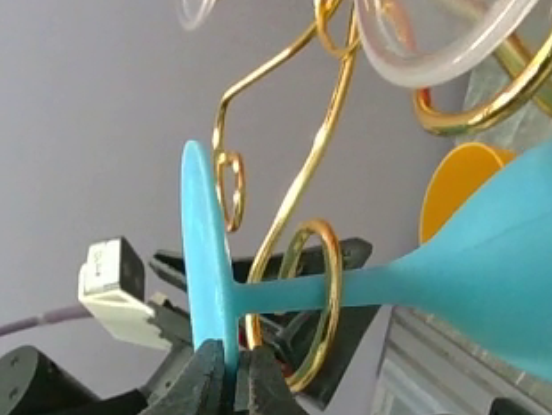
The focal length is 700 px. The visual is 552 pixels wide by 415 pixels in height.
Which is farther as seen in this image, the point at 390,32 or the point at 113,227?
the point at 113,227

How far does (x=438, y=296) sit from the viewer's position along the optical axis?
0.169 meters

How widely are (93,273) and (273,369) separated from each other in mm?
321

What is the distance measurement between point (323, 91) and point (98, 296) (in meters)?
0.345

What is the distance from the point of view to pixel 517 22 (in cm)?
9.9

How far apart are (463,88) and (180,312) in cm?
43.6

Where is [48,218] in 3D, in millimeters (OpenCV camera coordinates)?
(-205, 11, 629)

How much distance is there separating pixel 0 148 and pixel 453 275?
1.711ft

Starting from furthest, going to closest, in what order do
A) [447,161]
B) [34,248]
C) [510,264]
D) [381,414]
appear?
1. [381,414]
2. [34,248]
3. [447,161]
4. [510,264]

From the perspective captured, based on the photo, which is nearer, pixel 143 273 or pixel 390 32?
pixel 390 32

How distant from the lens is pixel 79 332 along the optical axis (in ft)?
2.183

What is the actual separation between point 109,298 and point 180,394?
31.3 cm

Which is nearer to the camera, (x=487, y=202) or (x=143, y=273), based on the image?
(x=487, y=202)

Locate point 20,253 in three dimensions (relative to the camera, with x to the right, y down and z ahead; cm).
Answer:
(-23.1, 4.3, 62.9)

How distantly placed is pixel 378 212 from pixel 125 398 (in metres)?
0.422

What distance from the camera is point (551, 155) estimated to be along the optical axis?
168 mm

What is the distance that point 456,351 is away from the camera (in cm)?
65.6

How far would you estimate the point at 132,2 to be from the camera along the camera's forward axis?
2.000ft

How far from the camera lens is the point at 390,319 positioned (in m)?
0.767

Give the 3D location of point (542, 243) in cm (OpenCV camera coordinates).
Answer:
(6.0, 0.8, 15.7)

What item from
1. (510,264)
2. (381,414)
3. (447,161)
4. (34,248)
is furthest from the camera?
(381,414)

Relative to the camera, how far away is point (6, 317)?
0.638 metres

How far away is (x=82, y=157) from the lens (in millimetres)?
626
